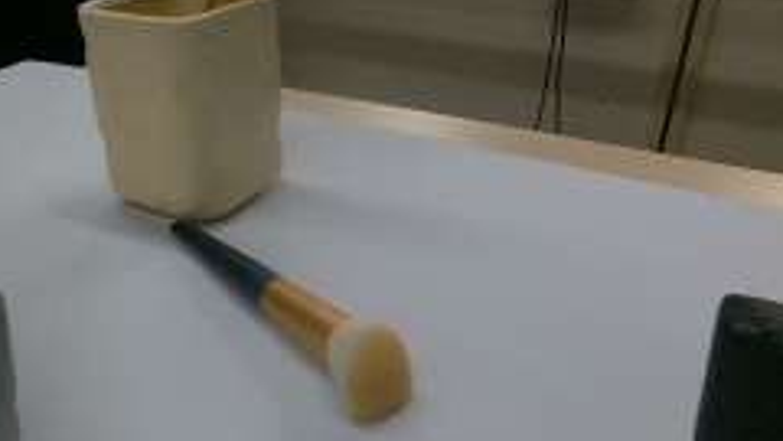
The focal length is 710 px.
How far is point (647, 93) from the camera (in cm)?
137.9
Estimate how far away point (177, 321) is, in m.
0.31
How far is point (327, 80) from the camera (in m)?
1.74
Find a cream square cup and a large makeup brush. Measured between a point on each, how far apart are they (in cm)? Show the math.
Cream square cup: pixel (181, 60), depth ≈ 32.7 cm
Large makeup brush: pixel (357, 344), depth ≈ 25.0 cm
Gap across the image ≈ 14.4 cm
Depth gap = 32.7 - 25.0 = 7.7 cm
Straight-line distance = sqrt(gap across the image^2 + depth gap^2) = sqrt(14.4^2 + 7.7^2) = 16.3 cm
